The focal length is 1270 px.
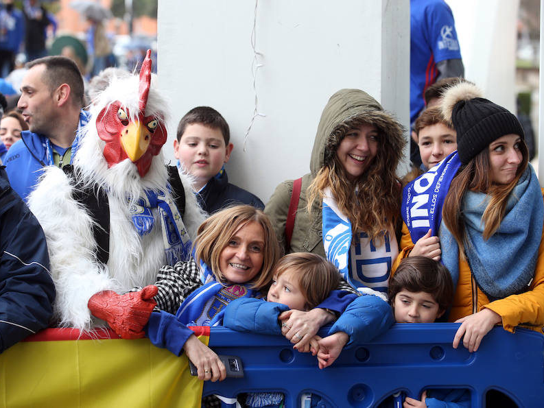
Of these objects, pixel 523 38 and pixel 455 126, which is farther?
pixel 523 38

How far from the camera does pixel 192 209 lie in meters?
6.25

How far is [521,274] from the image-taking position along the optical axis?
216 inches

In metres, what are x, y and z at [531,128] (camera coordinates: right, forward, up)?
(4.41, 21.60, 1.28)

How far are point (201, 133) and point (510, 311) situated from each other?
2.69 metres

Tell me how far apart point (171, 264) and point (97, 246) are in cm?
49

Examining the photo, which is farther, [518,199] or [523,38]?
[523,38]

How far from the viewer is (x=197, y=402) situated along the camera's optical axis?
485 cm

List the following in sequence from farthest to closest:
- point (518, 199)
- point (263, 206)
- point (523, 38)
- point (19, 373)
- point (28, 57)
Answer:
1. point (523, 38)
2. point (28, 57)
3. point (263, 206)
4. point (518, 199)
5. point (19, 373)

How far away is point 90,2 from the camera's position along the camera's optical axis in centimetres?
2519

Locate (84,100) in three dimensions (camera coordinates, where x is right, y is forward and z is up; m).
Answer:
(-1.24, 8.33, 0.68)

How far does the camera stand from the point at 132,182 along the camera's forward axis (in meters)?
5.58

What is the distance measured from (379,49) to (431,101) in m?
0.84

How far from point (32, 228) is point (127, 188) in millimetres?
601

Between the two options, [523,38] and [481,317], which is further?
[523,38]

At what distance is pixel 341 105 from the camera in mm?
6359

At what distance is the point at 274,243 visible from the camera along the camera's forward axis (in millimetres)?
5614

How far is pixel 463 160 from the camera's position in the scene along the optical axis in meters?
5.89

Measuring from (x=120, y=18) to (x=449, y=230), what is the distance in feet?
169

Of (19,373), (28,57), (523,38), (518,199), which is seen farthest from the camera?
(523,38)

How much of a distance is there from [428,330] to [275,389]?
0.66m

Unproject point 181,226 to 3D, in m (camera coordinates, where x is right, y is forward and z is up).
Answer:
(-0.42, 5.88, -0.11)

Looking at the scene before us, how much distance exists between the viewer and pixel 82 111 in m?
7.07
